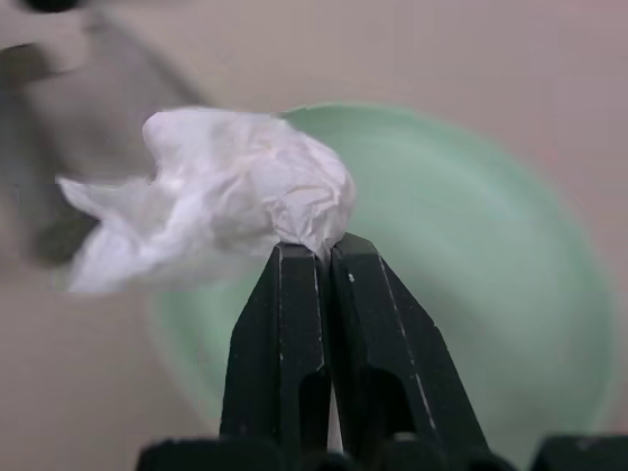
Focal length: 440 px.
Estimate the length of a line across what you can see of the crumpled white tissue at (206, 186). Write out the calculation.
True size: about 4.8 cm
Edges: (198, 107), (216, 279)
Apparent size = sqrt((216 - 198)^2 + (279 - 107)^2) = 173 px
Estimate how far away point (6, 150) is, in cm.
22.1
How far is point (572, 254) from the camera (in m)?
0.207
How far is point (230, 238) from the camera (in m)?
0.105
